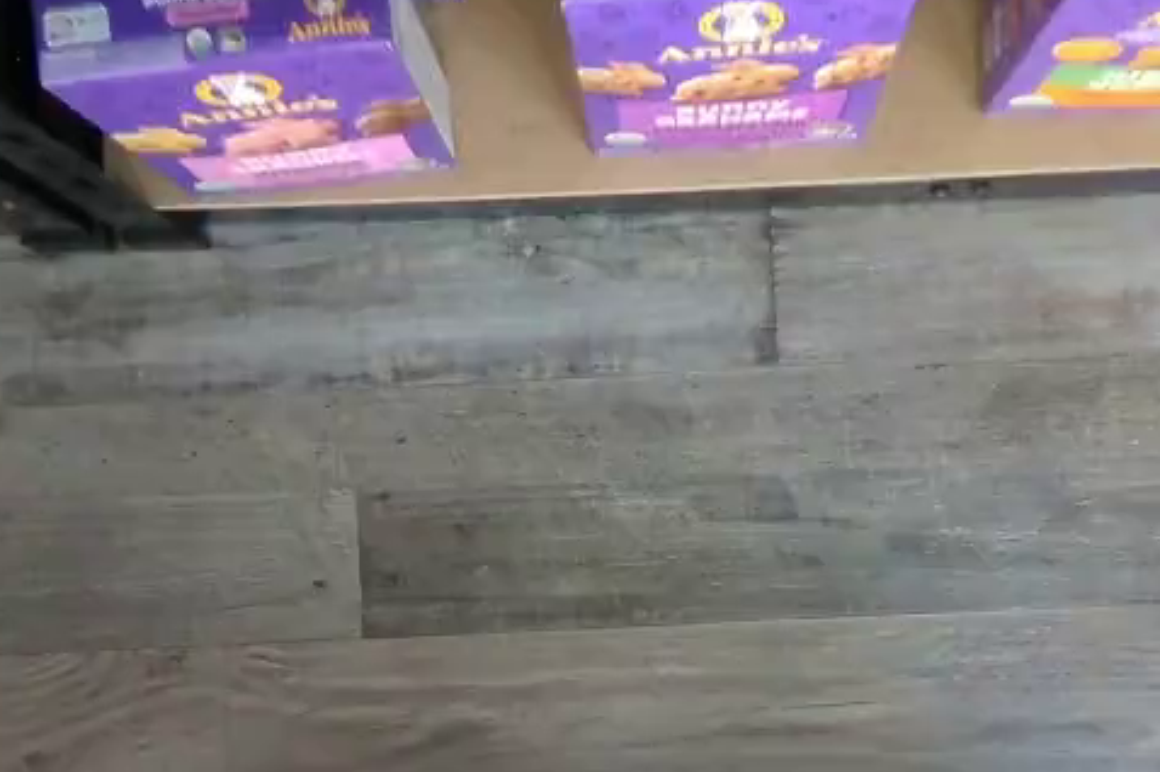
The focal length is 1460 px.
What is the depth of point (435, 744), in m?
0.818
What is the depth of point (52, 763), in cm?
83.1
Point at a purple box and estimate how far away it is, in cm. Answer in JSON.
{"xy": [719, 35], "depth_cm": 59.7}
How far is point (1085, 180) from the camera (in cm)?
80.8
